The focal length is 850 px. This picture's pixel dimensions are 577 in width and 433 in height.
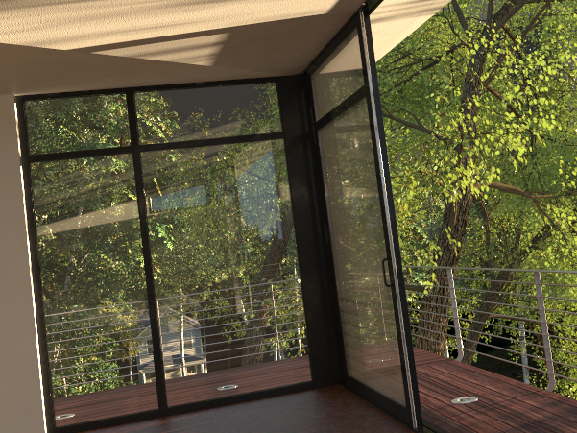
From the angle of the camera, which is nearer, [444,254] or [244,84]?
[244,84]

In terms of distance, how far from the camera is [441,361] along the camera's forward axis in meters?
7.08

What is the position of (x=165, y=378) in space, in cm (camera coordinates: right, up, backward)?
(-90, -120, -660)

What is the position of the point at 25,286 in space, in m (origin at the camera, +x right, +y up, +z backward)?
(-1.85, -0.49, -6.36)

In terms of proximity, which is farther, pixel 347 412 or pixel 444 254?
pixel 444 254

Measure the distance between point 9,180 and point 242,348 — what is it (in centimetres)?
210

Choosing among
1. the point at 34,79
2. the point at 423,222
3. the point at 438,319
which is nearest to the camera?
the point at 34,79

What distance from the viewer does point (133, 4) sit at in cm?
375

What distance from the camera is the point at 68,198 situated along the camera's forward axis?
6536mm

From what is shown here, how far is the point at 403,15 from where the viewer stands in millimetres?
5634

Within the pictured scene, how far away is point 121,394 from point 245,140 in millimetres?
2097

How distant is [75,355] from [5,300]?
0.63m

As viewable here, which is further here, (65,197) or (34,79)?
(65,197)

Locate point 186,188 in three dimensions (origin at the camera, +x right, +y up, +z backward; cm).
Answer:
(-78, 22, -668)

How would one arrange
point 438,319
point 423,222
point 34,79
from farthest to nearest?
point 423,222, point 438,319, point 34,79

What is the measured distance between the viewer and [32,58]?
14.6ft

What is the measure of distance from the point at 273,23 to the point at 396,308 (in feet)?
5.90

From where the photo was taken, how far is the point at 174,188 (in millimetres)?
6667

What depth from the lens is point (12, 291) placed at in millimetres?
6344

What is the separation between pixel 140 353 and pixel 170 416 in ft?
1.67

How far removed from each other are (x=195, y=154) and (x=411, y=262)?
33.7 metres

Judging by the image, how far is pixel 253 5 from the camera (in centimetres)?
429

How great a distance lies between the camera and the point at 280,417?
19.4 feet
